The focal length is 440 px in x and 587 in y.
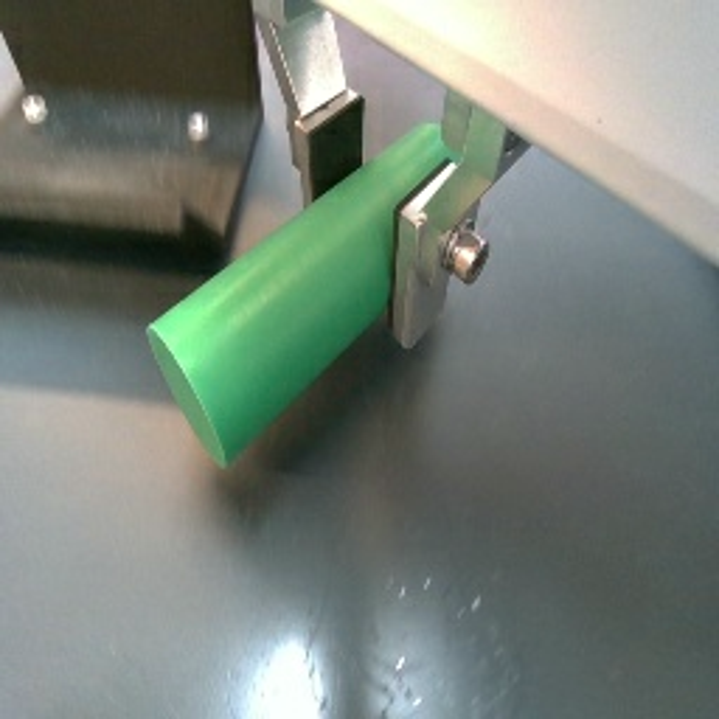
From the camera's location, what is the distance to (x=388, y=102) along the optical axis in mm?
233

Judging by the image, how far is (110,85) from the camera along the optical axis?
210mm

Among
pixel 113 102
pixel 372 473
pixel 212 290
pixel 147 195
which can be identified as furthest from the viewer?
pixel 113 102

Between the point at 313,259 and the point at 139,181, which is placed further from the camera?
the point at 139,181

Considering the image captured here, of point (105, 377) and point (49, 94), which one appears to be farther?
point (49, 94)

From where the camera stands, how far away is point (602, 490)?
0.135 metres

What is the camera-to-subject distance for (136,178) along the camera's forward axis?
0.185m

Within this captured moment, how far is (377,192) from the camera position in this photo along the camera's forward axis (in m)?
0.132

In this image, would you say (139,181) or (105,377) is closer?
(105,377)

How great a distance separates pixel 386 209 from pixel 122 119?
0.482 feet

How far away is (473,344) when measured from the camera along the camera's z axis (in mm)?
160

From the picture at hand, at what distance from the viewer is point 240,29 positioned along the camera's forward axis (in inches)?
7.52

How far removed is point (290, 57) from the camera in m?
0.128

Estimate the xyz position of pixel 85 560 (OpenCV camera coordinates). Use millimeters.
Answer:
(-73, 42, 120)

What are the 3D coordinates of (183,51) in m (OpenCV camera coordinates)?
(-0.076, -0.105, 0.198)

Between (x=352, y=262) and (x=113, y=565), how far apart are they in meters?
0.091

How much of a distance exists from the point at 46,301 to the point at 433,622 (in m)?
0.158

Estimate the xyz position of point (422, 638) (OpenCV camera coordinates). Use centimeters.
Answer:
(1.9, 5.5, 11.4)

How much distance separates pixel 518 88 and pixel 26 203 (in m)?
0.191

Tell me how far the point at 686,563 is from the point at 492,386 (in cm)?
6.6

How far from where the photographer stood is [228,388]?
108 millimetres

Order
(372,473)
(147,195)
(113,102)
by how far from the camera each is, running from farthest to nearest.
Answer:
(113,102) → (147,195) → (372,473)

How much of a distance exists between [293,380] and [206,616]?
0.052 meters
